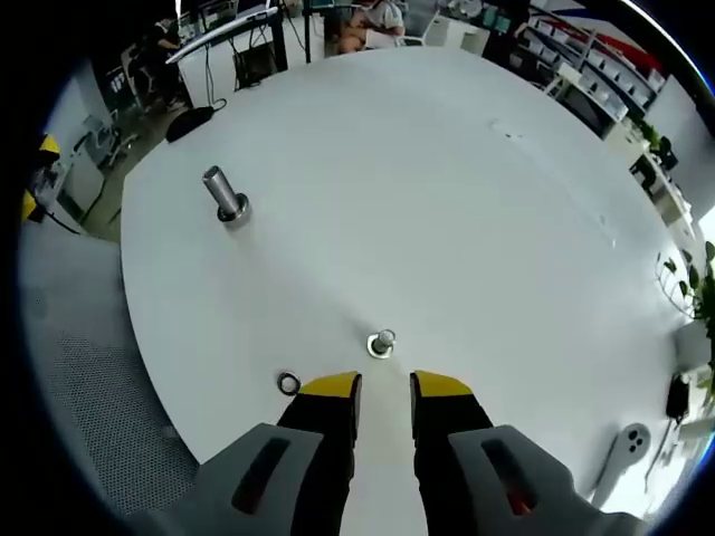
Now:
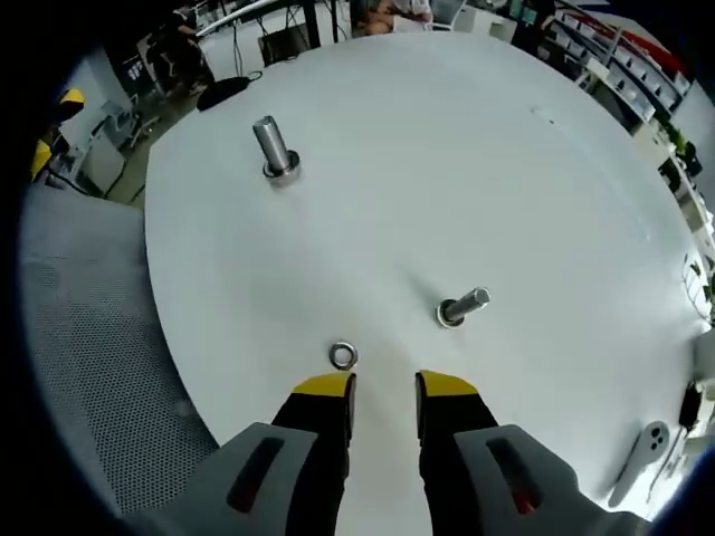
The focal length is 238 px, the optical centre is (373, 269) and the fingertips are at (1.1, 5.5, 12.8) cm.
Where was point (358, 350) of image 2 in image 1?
[300, 378]
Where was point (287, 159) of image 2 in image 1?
[237, 203]
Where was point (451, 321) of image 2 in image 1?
[380, 352]
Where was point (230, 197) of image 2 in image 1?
[191, 238]
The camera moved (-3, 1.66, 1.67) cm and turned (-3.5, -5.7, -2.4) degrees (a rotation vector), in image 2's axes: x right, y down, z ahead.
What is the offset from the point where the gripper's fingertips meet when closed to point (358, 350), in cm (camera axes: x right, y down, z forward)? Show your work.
In image 1: (300, 378)
Lens distortion: too large to triangulate
Estimated depth: about 14.9 cm
Right of the camera: about -1.0 cm
Down from the camera: about 5.3 cm
From the fingertips = (right, down, depth) - fingertips = (-1.0, 5.3, 14.9) - (1.1, 5.5, 12.8) = (-2.1, -0.2, 2.1) cm
If I closed now, would that point be between the fingertips? no
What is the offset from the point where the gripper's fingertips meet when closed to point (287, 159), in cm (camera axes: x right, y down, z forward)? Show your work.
In image 1: (237, 203)
Lens distortion: too large to triangulate
Estimated depth: about 17.5 cm
Right of the camera: about -7.3 cm
Down from the camera: about -9.3 cm
From the fingertips = (right, down, depth) - fingertips = (-7.3, -9.3, 17.5) - (1.1, 5.5, 12.8) = (-8.4, -14.8, 4.7) cm
If I closed now, would that point be between the fingertips? no
